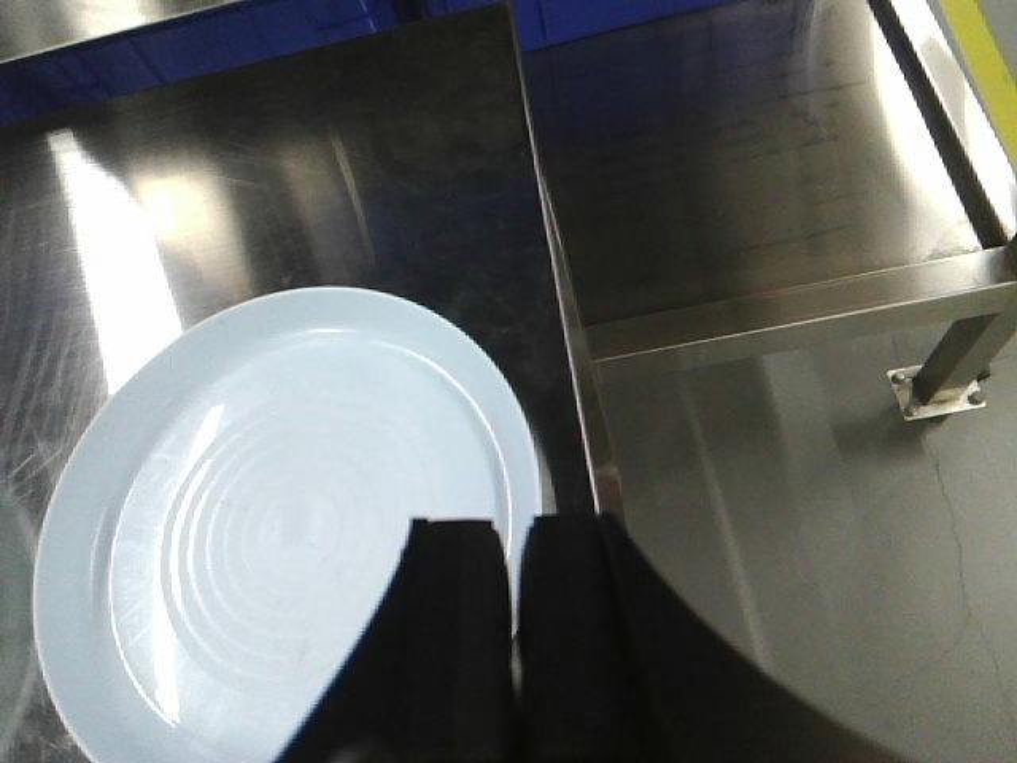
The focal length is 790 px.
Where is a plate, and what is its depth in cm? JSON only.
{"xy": [242, 491], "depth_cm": 30.2}
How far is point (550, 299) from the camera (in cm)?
31.5
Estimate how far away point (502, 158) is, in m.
0.35
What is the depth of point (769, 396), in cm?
113.0
